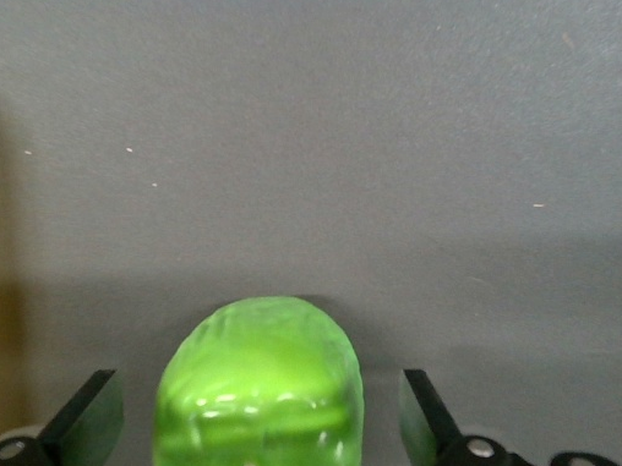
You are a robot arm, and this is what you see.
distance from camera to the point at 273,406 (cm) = 13
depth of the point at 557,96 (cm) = 19
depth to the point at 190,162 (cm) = 19
